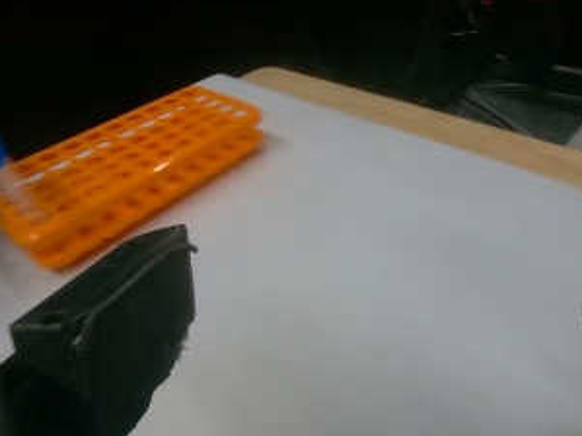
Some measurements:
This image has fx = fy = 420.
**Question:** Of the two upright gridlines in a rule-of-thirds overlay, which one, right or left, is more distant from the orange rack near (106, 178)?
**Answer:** right

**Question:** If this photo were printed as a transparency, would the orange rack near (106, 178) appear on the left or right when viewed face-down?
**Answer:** right

